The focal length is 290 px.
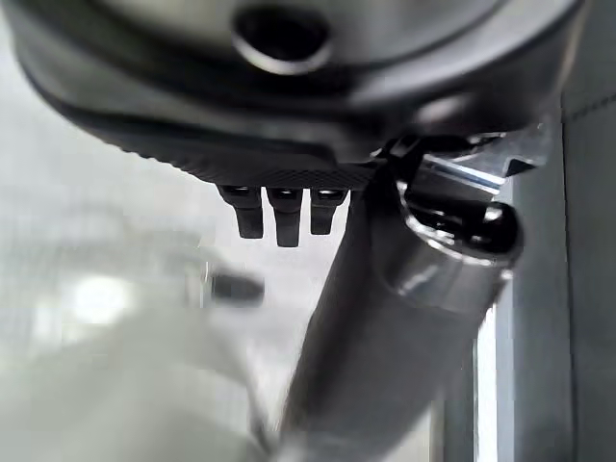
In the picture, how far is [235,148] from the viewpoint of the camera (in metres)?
0.062

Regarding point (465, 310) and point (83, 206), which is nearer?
point (465, 310)

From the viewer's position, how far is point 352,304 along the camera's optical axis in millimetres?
75

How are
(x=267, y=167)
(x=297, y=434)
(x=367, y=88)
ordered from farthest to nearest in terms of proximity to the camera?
(x=297, y=434)
(x=267, y=167)
(x=367, y=88)

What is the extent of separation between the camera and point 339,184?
8.8cm

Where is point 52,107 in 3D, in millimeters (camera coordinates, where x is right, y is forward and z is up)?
(-50, 54, 26)

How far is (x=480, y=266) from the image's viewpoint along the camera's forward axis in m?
0.063

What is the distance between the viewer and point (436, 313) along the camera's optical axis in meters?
0.067

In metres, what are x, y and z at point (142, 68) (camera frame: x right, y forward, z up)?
(-0.028, 0.046, 0.028)

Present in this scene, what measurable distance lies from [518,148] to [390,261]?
38 millimetres

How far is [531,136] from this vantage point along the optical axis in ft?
0.211

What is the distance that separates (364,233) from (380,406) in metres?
0.050

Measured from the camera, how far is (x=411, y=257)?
63 mm

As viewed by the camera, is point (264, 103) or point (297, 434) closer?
point (264, 103)

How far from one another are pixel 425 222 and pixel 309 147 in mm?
34

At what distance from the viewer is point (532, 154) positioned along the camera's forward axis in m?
0.066

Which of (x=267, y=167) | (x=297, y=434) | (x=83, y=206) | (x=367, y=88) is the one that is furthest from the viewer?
(x=83, y=206)

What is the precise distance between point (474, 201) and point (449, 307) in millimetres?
26

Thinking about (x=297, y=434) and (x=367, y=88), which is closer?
(x=367, y=88)

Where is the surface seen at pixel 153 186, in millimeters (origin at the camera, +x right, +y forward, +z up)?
(-295, 515, 102)

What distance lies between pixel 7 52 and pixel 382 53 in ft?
2.224

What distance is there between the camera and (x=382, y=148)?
61 millimetres

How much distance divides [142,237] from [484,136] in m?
0.564
